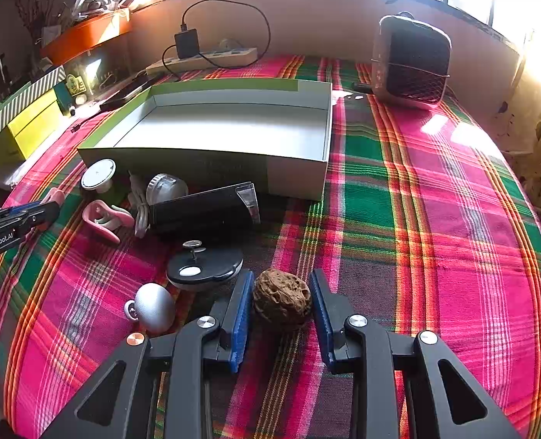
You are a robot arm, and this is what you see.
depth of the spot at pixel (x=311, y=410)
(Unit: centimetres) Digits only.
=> 8.4
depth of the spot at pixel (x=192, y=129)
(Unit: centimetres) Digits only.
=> 23.2
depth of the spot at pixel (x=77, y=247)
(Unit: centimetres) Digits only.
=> 14.6
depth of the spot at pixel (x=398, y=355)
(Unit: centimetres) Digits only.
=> 6.1
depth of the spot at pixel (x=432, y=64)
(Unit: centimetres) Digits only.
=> 20.6
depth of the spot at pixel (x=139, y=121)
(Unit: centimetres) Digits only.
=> 26.2
